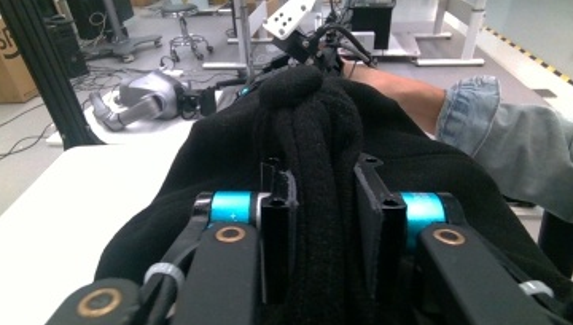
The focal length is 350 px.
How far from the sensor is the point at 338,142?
0.360ft

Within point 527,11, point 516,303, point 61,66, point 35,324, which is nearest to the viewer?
point 516,303

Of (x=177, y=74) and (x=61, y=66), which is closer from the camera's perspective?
(x=61, y=66)

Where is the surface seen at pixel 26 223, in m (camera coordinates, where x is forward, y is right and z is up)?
(0.504, -0.384, -0.091)

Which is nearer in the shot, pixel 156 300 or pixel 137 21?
pixel 156 300

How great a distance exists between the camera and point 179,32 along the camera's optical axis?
3.857 m

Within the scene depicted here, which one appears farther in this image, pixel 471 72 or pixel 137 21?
pixel 137 21

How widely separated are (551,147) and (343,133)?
0.424 m

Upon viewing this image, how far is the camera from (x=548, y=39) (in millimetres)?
3284

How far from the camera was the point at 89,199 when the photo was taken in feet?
1.781

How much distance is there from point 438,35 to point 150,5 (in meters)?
3.695

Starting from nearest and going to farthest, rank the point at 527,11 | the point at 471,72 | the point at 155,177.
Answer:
the point at 155,177
the point at 471,72
the point at 527,11

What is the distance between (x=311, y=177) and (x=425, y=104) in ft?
1.225

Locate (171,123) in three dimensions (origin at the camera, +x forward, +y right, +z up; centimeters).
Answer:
(209.0, -69.9, 23.6)

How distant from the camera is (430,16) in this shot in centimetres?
377.1

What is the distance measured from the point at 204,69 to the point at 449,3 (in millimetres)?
2435

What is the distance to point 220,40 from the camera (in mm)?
3784

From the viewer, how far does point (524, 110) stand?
42.2 cm

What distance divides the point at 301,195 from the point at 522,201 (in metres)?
0.486

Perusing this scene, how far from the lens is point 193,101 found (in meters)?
2.150

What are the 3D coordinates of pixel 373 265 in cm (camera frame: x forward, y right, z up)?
(8.0, 2.0, -2.4)

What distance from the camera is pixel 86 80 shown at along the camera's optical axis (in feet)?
9.743

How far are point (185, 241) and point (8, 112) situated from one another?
3.039m
